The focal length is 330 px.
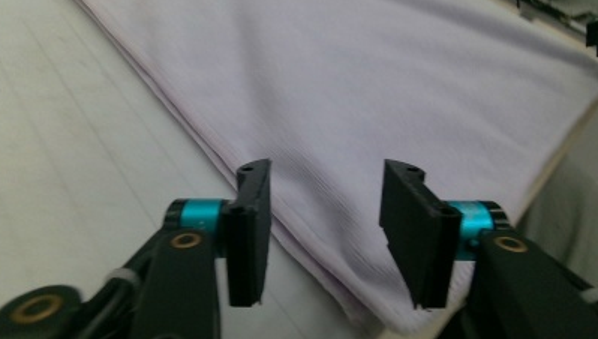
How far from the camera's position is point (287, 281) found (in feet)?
0.401

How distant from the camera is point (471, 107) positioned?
0.224m

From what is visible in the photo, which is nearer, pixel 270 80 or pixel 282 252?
pixel 282 252

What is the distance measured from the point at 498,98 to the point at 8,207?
0.949 feet

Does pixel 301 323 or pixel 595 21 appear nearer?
pixel 301 323

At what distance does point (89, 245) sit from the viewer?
11.4 cm

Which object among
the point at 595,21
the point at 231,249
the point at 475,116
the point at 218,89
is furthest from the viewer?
the point at 595,21

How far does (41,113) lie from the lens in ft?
0.481

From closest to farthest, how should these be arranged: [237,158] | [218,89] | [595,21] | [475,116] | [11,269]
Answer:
[11,269]
[237,158]
[218,89]
[475,116]
[595,21]

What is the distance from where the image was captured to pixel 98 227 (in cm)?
11.9

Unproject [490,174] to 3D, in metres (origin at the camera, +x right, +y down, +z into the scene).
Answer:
(0.110, 0.003, 0.187)

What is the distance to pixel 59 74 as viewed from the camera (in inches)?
6.47

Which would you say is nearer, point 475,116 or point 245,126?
point 245,126

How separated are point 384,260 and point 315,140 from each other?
70 millimetres

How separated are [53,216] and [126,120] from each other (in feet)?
0.183

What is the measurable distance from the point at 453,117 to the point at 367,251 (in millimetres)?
125

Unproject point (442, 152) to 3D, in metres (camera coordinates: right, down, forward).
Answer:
(0.083, -0.010, 0.188)

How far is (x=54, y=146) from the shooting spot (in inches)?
5.39

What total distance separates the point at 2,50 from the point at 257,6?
162mm

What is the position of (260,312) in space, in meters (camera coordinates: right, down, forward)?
(-0.014, 0.050, 0.113)

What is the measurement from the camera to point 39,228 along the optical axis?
0.114m

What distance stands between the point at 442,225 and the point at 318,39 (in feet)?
0.645

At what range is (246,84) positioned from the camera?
0.633ft
